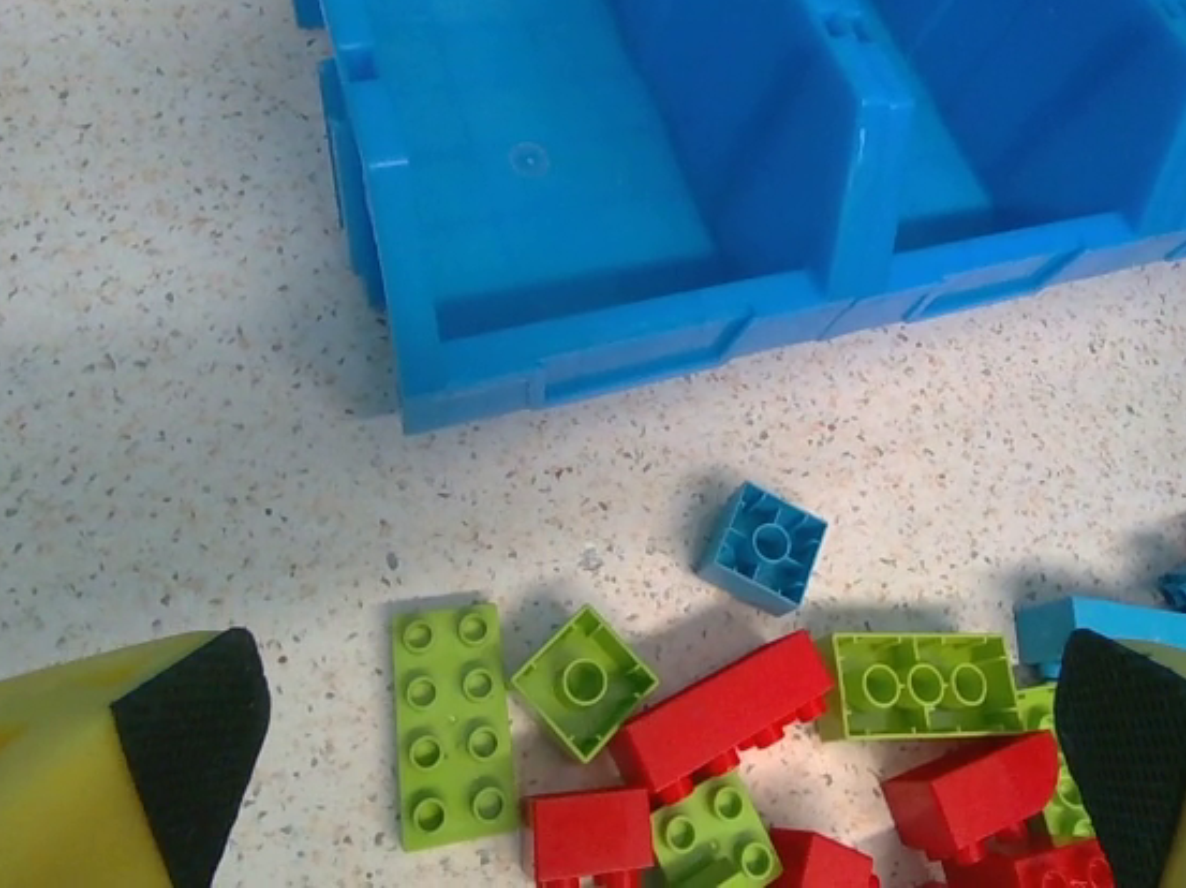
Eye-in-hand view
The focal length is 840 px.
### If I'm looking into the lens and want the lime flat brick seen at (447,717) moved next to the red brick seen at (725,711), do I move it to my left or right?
left

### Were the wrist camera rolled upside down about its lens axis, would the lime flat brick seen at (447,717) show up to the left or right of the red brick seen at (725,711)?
right

